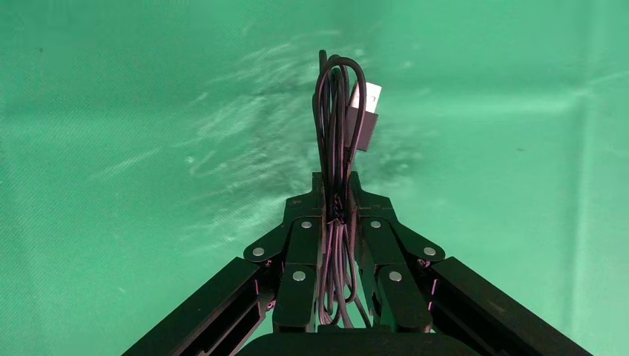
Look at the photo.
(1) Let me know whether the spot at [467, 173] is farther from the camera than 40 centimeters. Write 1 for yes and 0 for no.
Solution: 0
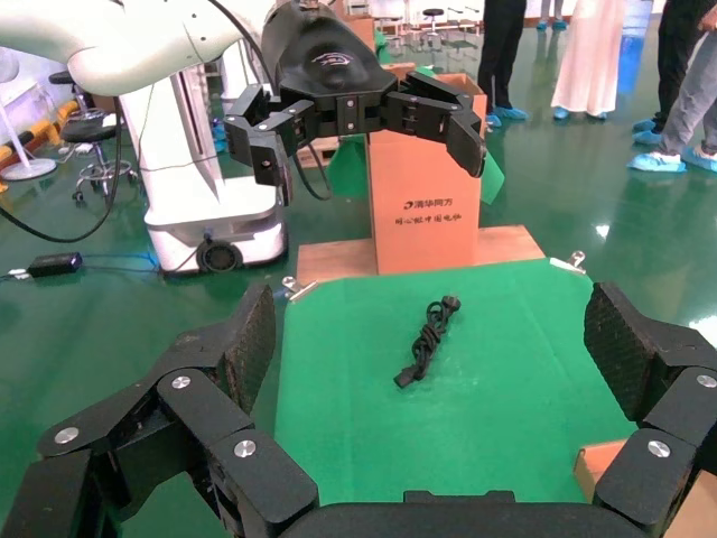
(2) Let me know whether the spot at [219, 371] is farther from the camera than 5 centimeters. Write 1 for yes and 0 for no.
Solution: 1
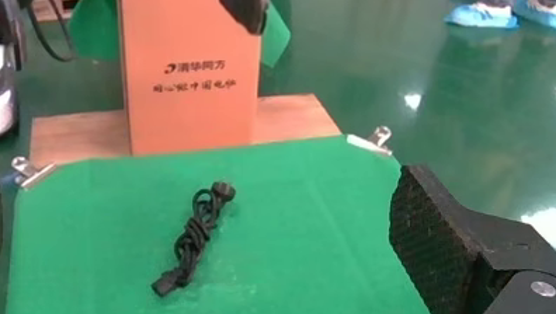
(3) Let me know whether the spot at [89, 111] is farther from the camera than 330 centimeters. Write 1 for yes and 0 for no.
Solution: 0
